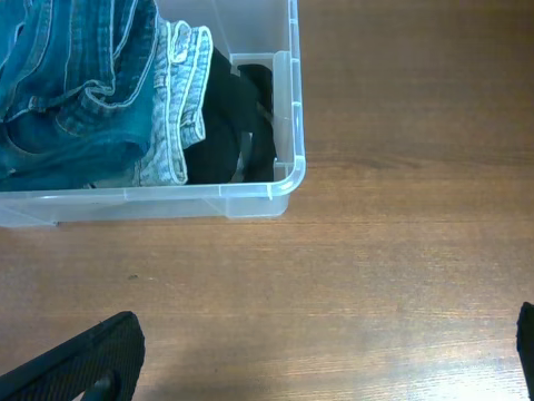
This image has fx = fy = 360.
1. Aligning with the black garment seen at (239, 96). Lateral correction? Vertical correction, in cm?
Left by 8.4 cm, up by 0.9 cm.
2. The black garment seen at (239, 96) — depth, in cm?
39.7 cm.
